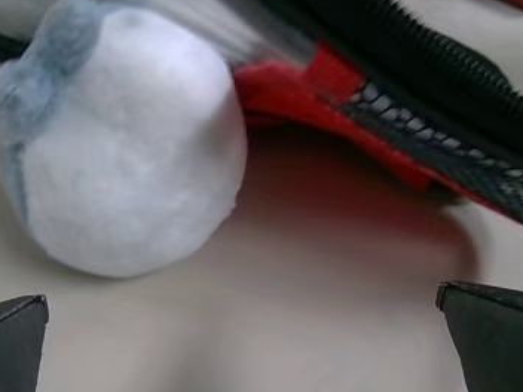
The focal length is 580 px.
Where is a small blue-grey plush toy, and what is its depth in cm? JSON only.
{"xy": [116, 113], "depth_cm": 14.1}
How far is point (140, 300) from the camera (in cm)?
17.9
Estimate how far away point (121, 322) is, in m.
0.174
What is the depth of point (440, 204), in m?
0.218
